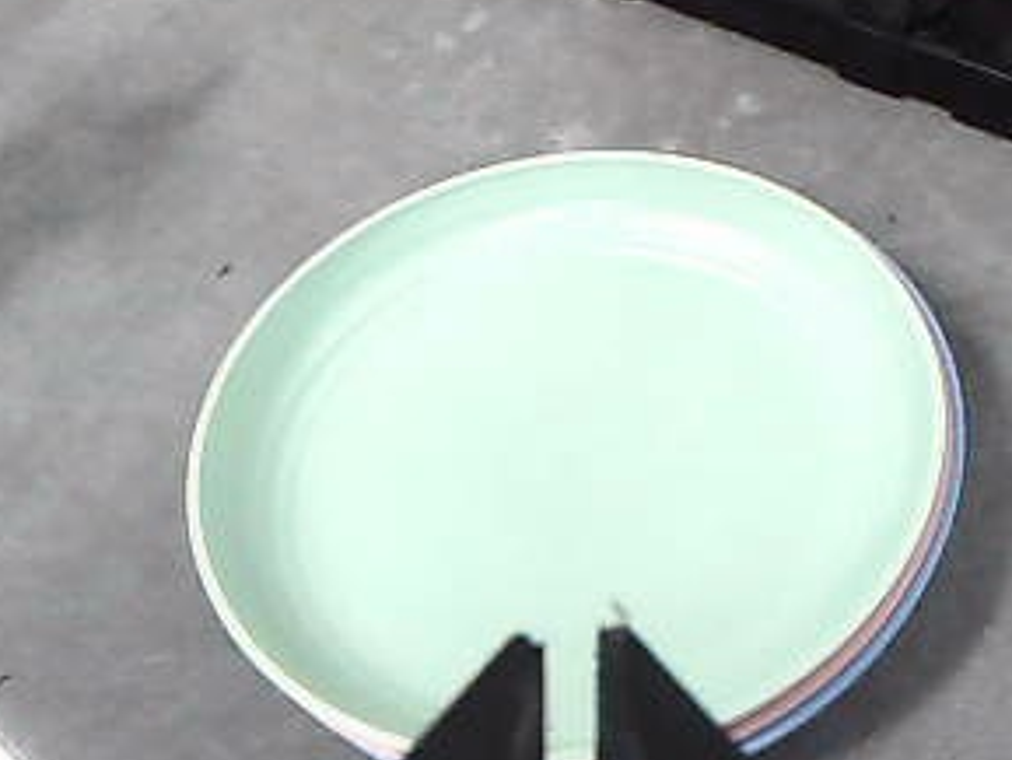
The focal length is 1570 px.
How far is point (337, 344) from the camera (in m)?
0.475
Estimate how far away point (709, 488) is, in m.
0.431
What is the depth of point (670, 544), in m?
0.421
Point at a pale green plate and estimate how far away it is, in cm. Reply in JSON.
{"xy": [572, 397], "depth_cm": 45.9}
